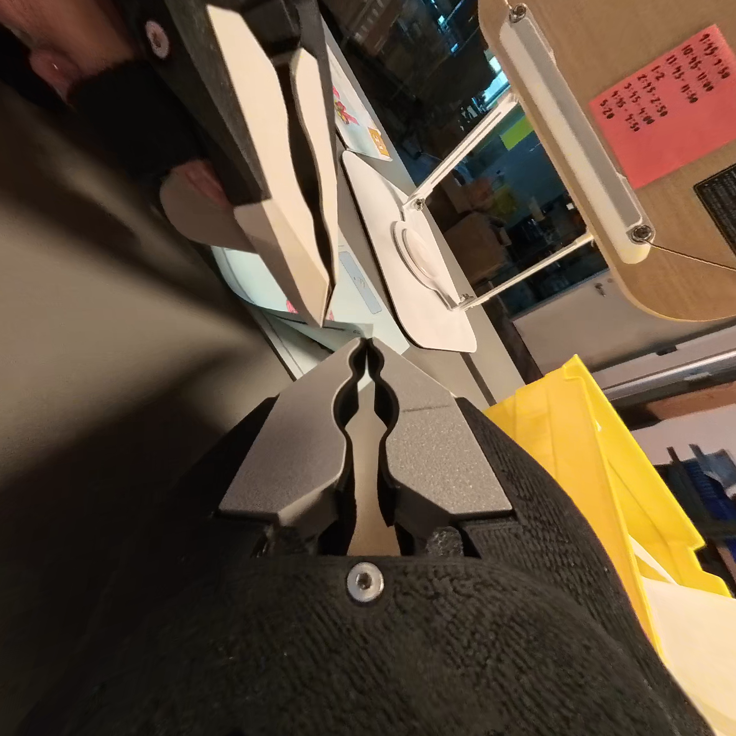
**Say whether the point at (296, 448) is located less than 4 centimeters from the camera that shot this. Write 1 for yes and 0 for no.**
0

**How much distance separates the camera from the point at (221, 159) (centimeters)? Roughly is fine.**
It's roughly 9 centimeters from the lens.

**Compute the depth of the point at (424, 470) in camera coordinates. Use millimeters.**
Roughly 73 millimeters.

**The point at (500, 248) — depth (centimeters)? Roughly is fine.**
About 261 centimeters from the camera.

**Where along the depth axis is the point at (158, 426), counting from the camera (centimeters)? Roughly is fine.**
Depth: 11 centimeters.

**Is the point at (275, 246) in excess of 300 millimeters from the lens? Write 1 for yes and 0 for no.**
0

